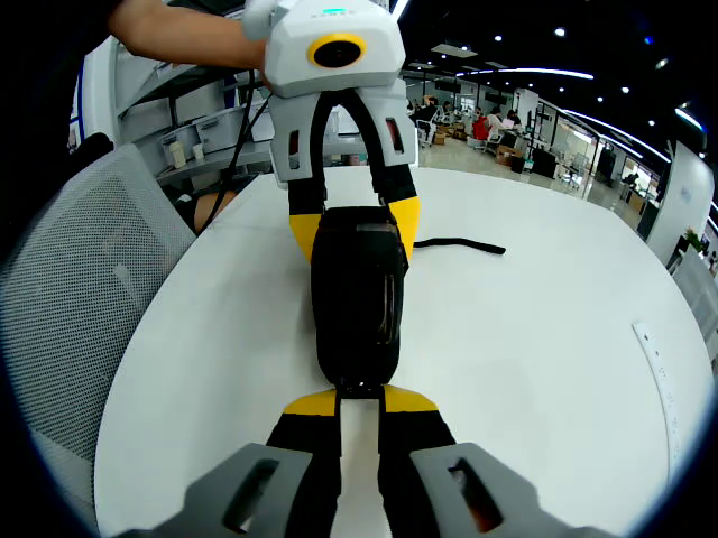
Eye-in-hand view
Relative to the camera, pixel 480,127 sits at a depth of 366.9 cm.
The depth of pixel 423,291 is 18.9 cm.
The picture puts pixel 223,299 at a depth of 18.2 cm.
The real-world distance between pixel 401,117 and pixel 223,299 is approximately 19.9 cm.
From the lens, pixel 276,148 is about 12.6 cm away.
